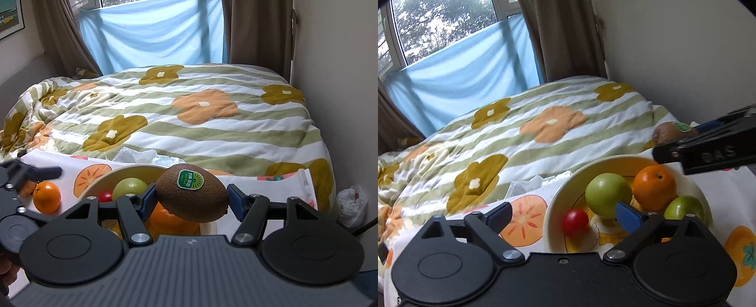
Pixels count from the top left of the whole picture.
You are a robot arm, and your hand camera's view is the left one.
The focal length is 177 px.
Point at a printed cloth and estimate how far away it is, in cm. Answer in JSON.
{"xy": [71, 163], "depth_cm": 31.7}
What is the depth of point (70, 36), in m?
1.10
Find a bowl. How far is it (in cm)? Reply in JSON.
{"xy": [99, 187], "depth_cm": 23.4}
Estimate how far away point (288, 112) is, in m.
0.62
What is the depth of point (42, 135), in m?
0.77
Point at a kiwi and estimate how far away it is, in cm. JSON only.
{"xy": [192, 196], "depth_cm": 11.6}
